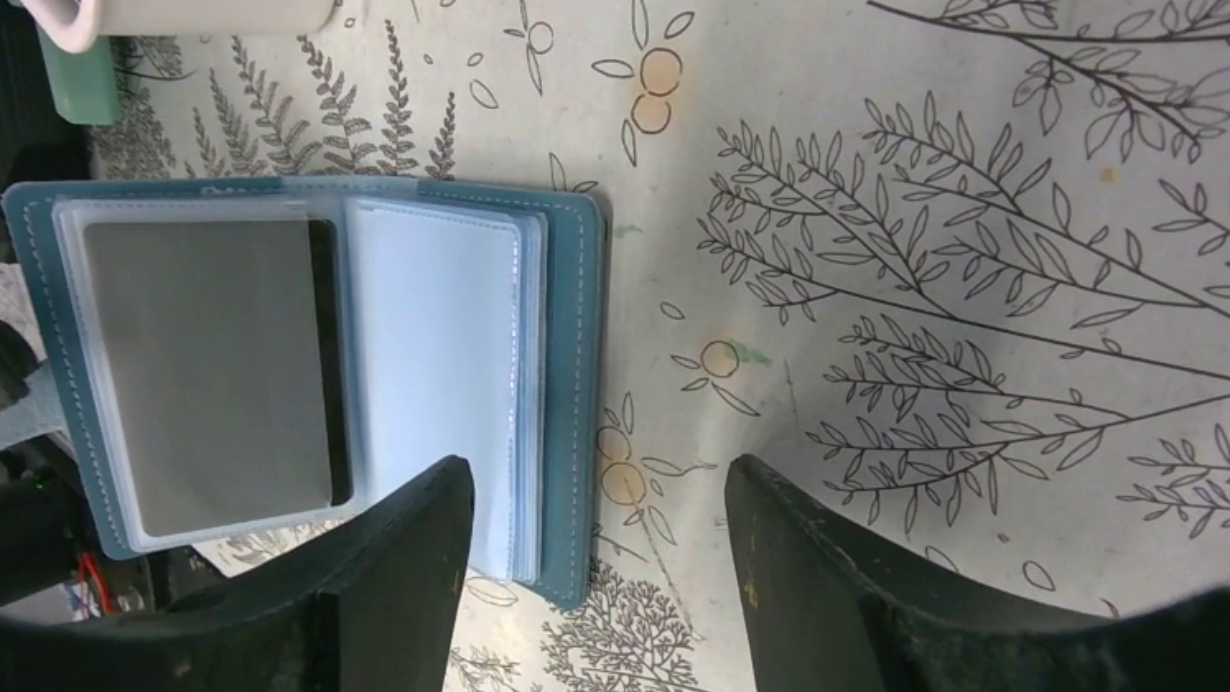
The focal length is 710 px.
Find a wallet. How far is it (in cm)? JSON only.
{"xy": [316, 333], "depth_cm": 19.2}
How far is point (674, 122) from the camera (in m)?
0.142
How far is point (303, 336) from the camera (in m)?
0.190
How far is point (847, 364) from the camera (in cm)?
13.4
